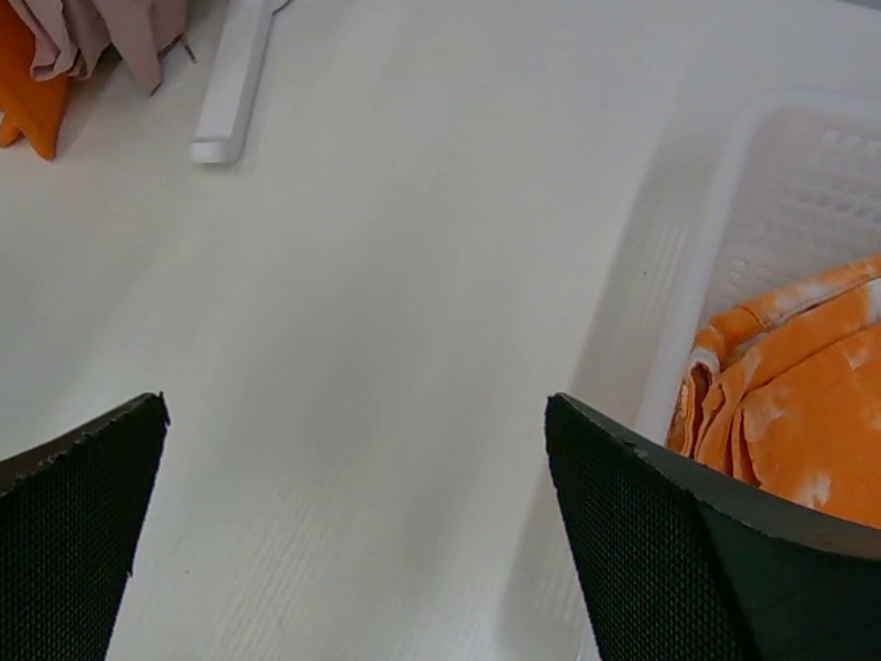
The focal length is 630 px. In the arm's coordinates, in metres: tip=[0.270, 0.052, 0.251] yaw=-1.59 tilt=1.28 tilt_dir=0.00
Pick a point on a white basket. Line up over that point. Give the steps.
White basket: at (793, 201)
Spot straight below the gripper: (388, 516)
Gap right in the picture ~ 0.242 m
Gap up in the picture ~ 0.168 m
Picture right, in the arm's axes = (cos(yaw), sin(yaw)) = (cos(-1.59), sin(-1.59)) = (-0.019, -1.000)
Picture up, in the arm's axes = (-sin(yaw), cos(yaw)) = (1.000, -0.019)
Move = gap right * picture right + gap up * picture up = 0.242 * (-0.019, -1.000) + 0.168 * (1.000, -0.019) = (0.163, -0.245) m
Target = tip + move = (0.270, 0.052) + (0.163, -0.245) = (0.433, -0.193) m
Distance to move = sqrt(0.163**2 + (-0.245)**2) = 0.294 m
Lined up before moving (within 0.02 m)? 0.294 >= 0.02, so no
